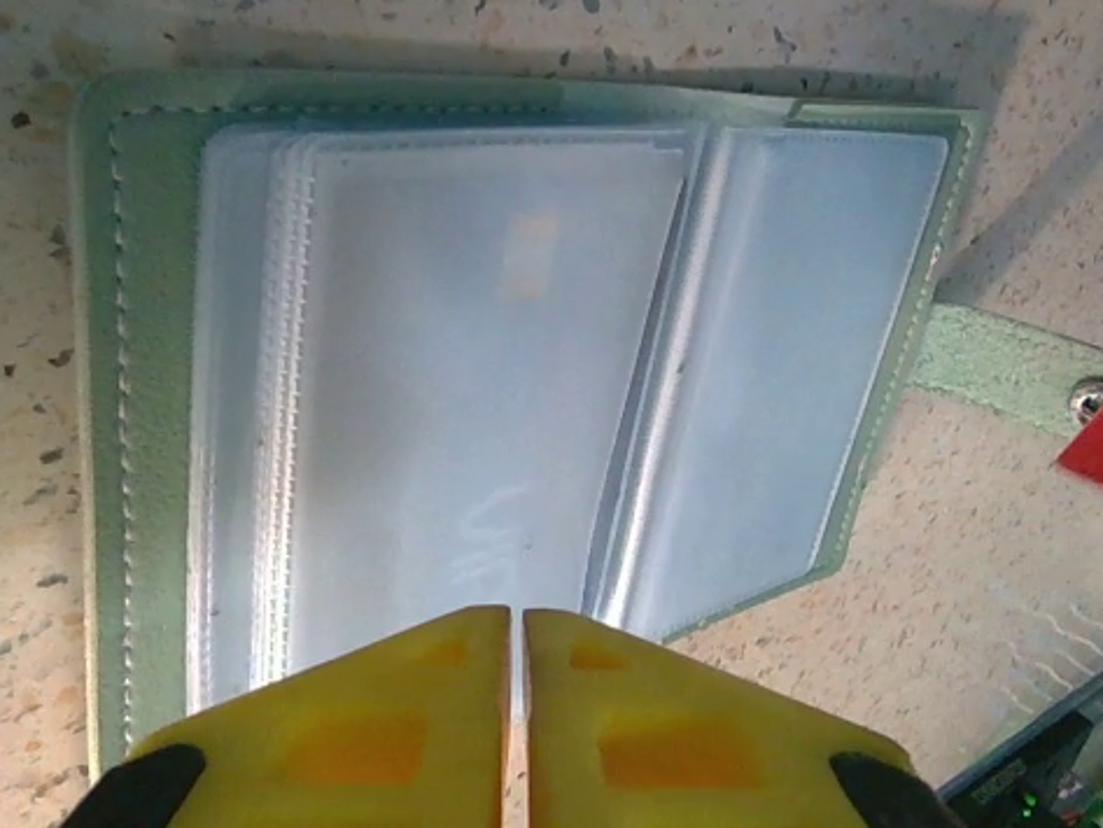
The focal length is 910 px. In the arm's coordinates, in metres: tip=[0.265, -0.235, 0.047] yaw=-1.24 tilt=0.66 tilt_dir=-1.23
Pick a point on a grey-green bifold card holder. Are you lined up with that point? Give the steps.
Grey-green bifold card holder: pixel (439, 346)
Spot straight below the gripper: (379, 518)
Offset right in the picture ≈ 0.009 m
Offset up in the picture ≈ 0.021 m
Picture right, in the arm's axes = (cos(yaw), sin(yaw)) = (cos(-1.24), sin(-1.24)) = (0.325, -0.946)
Picture up, in the arm's axes = (-sin(yaw), cos(yaw)) = (0.946, 0.325)
Move = offset right × picture right + offset up × picture up = 0.009 × (0.325, -0.946) + 0.021 × (0.946, 0.325) = (0.023, -0.002) m
New position = tip + move = (0.265, -0.235) + (0.023, -0.002) = (0.288, -0.237) m
Distance to move = √(0.023² + (-0.002)²) = 0.023 m
Lined up (within 0.02 m)? 0.023 ≥ 0.02, so no
